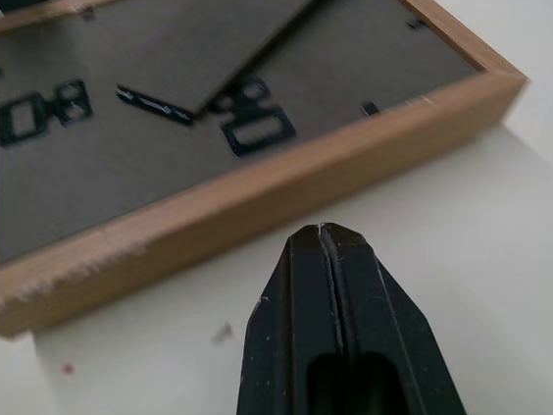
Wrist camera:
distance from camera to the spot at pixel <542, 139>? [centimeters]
around 15.6 centimeters

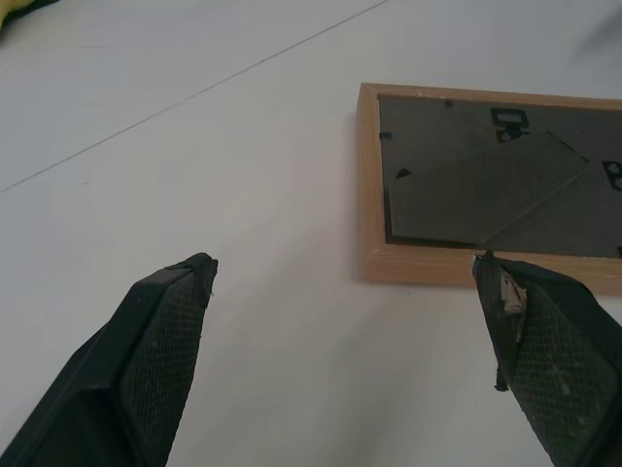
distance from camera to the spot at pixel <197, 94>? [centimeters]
around 25.2 centimeters

